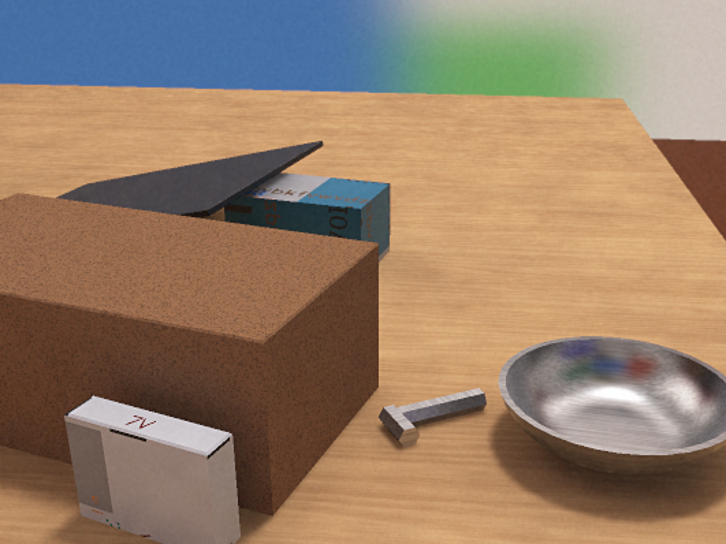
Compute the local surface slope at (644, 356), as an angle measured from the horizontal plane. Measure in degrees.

64

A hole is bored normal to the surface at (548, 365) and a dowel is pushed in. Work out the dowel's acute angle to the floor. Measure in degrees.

34

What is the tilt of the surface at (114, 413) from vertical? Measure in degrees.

90

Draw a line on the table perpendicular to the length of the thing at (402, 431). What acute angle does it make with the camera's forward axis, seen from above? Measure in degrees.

24

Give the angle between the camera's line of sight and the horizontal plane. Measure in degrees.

22

